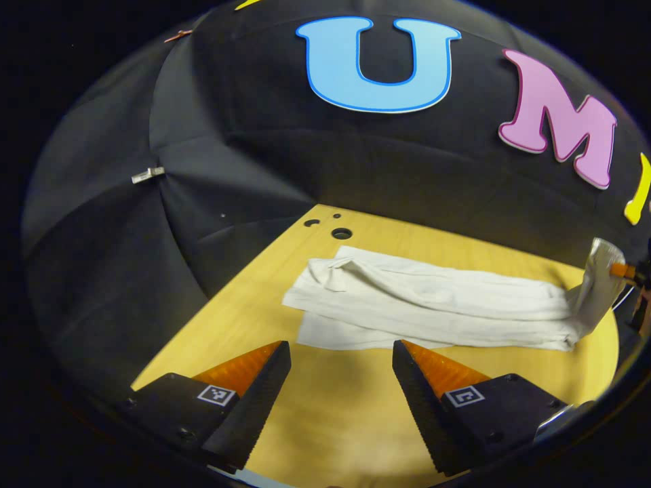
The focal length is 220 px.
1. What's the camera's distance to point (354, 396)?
The distance between the lens and point (354, 396) is 22 cm.
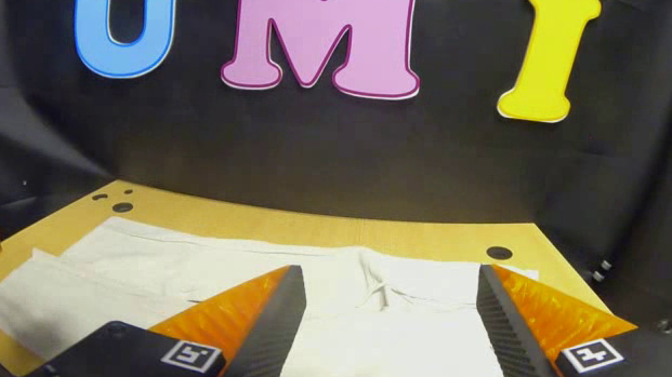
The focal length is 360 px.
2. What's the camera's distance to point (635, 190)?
The distance between the lens and point (635, 190) is 62 cm.
